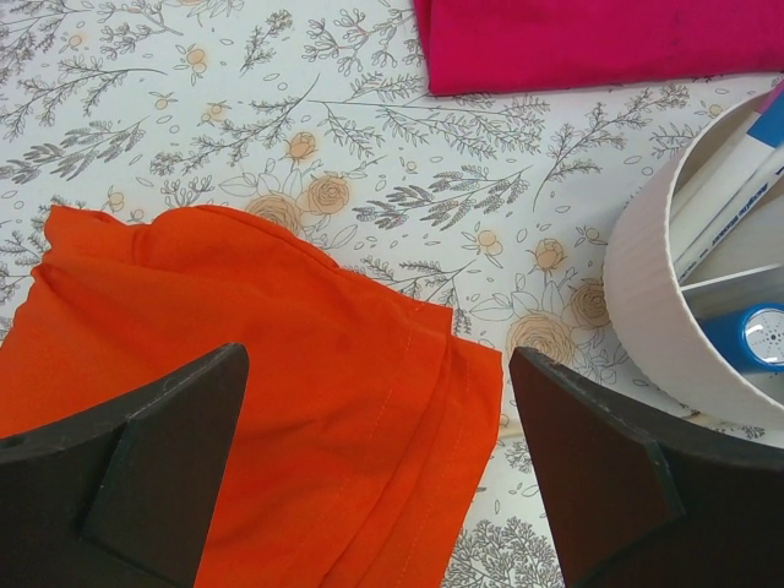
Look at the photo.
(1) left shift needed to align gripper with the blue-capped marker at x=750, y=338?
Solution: no
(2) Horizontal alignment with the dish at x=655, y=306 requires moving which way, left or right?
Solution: right
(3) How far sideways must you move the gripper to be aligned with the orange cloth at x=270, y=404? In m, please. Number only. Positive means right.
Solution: -0.054
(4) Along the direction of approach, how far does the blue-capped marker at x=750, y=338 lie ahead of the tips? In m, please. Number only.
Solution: 0.026
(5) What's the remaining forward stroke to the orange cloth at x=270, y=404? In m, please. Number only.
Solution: 0.028
